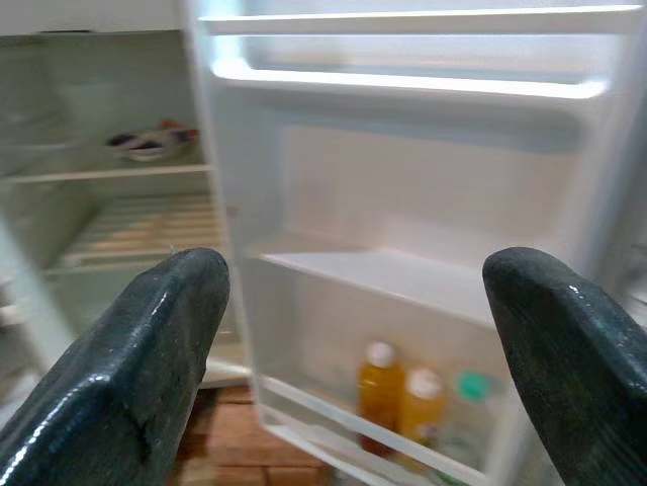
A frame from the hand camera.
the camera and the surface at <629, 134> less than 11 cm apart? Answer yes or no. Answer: No
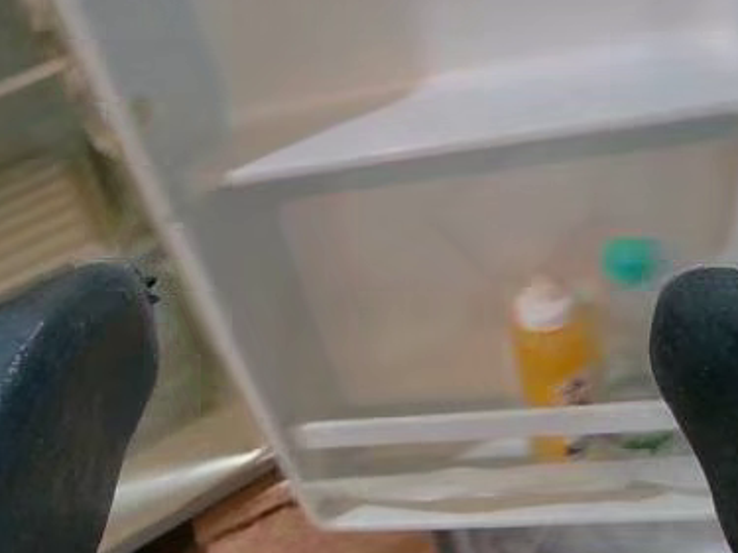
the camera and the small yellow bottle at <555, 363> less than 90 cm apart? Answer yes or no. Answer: Yes
